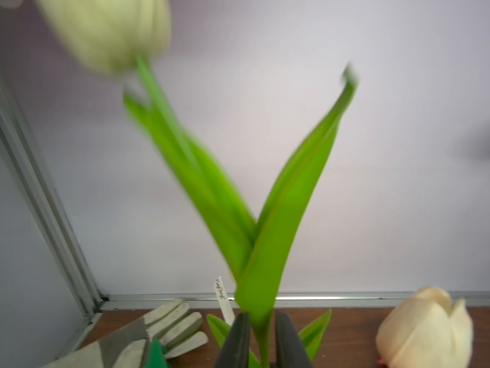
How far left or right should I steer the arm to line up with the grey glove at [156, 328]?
Around 8.0in left.
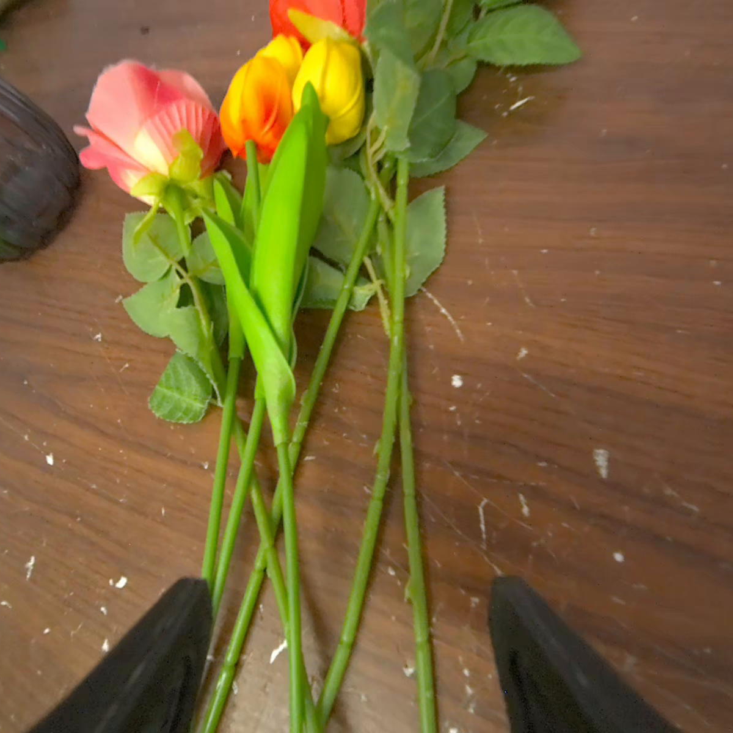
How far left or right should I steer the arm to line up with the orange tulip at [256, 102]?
Around 1.3in left.
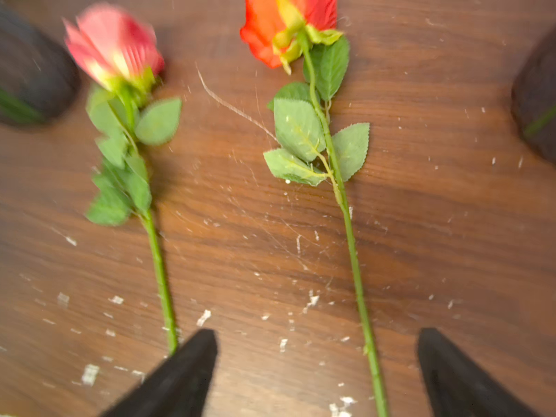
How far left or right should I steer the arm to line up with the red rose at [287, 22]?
Around 0.6in left.
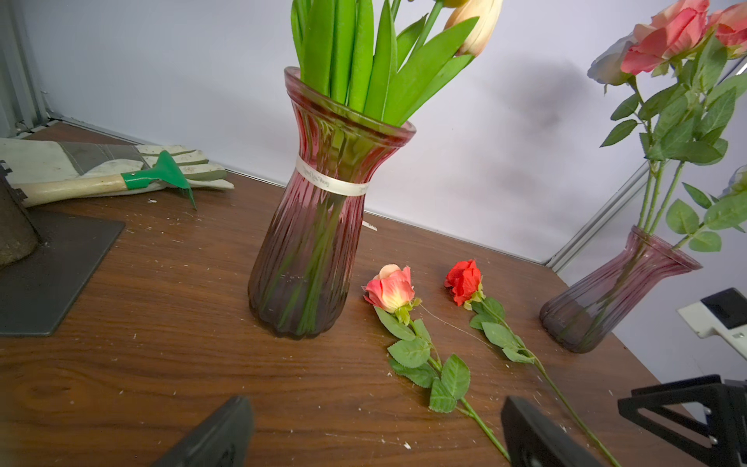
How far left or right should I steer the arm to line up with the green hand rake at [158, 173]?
Around 10.5in left.
